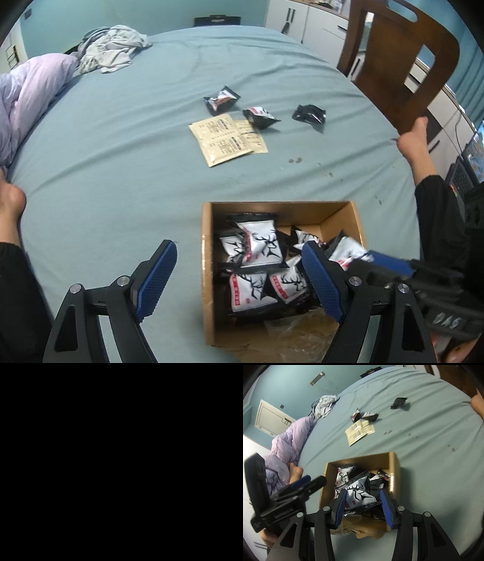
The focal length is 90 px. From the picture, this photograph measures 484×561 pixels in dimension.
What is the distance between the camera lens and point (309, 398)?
126.6cm

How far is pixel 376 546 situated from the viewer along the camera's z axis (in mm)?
163

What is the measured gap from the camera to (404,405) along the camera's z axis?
24.6 centimetres

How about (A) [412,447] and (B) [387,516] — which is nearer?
(B) [387,516]

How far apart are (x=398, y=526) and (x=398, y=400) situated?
0.331 metres

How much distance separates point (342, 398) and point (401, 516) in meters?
0.848

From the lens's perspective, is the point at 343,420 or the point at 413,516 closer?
the point at 413,516

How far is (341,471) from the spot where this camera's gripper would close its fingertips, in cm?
9.2

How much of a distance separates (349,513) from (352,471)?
94mm

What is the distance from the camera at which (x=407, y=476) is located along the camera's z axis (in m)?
0.187

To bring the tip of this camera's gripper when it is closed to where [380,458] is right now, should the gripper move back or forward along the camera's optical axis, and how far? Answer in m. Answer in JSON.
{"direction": "forward", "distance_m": 0.036}

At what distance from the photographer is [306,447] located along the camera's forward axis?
641 millimetres

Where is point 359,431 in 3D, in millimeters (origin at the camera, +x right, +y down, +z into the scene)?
(-13, -119, 306)

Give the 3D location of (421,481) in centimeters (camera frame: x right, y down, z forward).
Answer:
(11.9, 3.1, 16.6)

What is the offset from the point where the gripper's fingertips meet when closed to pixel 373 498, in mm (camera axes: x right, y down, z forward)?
(11, 3, -18)

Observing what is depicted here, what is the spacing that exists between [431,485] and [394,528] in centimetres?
14.5

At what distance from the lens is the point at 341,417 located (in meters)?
0.467

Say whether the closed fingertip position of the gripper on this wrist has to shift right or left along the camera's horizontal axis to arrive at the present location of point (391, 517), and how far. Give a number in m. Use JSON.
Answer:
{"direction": "right", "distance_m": 0.022}

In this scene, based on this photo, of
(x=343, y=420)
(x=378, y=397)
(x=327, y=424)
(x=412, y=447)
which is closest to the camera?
(x=412, y=447)

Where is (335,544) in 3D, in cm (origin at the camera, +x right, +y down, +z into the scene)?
(-9.1, 25.2, 21.3)

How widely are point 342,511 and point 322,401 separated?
0.939 metres

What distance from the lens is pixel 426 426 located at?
186mm

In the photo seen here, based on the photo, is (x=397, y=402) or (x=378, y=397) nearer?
(x=397, y=402)

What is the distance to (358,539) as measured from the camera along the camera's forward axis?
0.193 metres

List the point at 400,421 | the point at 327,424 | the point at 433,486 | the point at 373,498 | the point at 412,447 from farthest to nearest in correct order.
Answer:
the point at 327,424
the point at 400,421
the point at 412,447
the point at 433,486
the point at 373,498

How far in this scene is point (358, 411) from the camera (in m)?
0.340

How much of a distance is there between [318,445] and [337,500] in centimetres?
51.7
